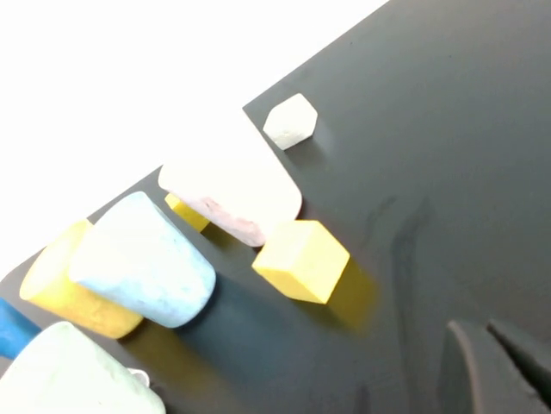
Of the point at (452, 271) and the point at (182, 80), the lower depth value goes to the point at (452, 271).
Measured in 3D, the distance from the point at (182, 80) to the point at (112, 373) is 34.1 cm.
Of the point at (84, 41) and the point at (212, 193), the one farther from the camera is the point at (84, 41).
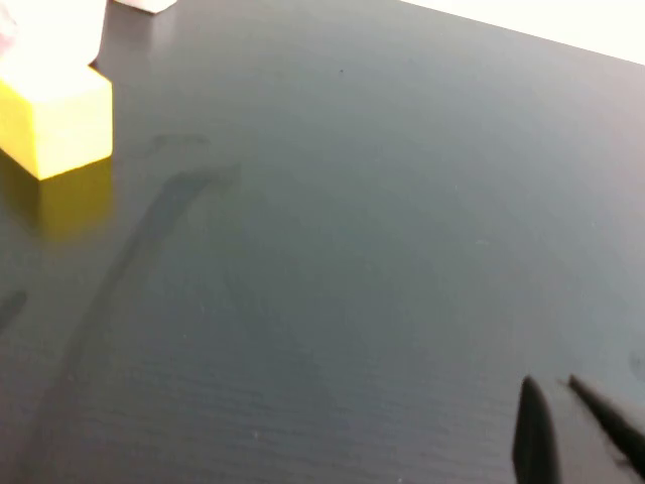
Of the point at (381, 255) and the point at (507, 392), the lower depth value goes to the point at (507, 392).
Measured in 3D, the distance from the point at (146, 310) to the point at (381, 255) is 8.6 cm.
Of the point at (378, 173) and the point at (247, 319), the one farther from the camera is the point at (378, 173).
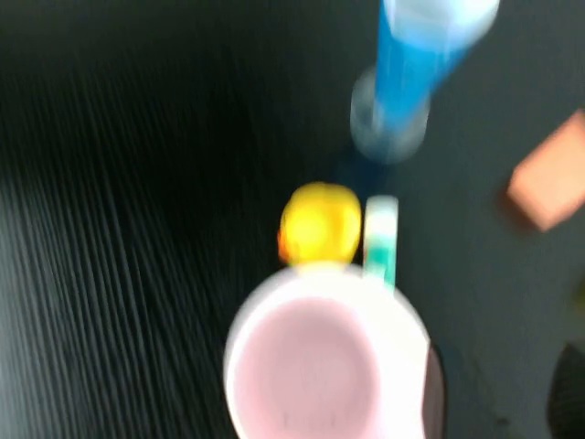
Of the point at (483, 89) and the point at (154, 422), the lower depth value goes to the point at (154, 422).
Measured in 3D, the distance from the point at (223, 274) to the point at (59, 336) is 9.9 cm.
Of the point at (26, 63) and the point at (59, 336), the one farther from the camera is the point at (26, 63).
